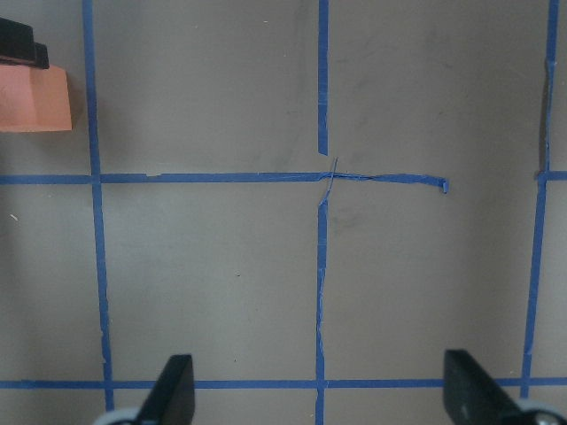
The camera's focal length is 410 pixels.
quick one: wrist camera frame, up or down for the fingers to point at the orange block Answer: up
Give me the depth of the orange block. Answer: ~376 millimetres
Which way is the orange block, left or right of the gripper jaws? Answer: left
